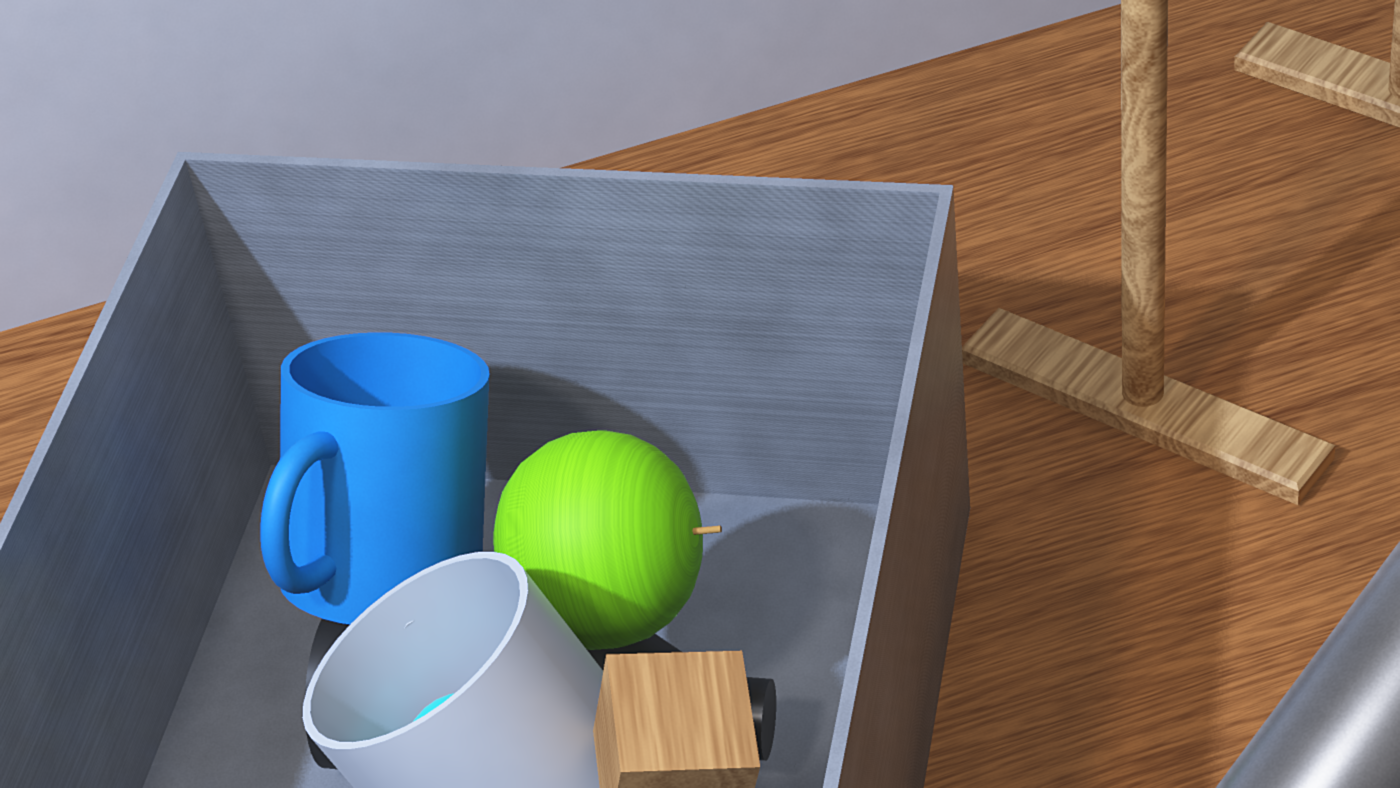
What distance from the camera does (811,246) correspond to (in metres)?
1.120

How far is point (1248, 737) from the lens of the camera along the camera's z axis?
3.645 ft

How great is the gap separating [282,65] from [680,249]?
10.24 inches

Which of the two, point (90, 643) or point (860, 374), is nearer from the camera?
point (90, 643)

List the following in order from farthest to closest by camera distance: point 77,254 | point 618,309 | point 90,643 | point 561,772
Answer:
point 77,254, point 618,309, point 90,643, point 561,772

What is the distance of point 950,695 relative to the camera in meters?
1.140

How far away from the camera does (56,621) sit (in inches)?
41.51

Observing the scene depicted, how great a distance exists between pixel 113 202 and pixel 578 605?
1.269 feet

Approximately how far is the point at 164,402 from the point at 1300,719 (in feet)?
1.802

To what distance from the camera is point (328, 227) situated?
1160 millimetres

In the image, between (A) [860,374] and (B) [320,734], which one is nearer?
(B) [320,734]

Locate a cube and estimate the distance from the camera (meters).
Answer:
(675, 722), 0.941 meters

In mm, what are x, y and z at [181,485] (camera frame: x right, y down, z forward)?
(-202, 36, 1164)

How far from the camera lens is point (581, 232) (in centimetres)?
113.7

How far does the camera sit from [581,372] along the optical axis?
3.904ft

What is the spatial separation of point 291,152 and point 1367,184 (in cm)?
47.9

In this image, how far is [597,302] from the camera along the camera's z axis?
1161 millimetres

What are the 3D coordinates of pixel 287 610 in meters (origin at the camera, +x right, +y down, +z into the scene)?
(-0.166, 0.087, 1.202)
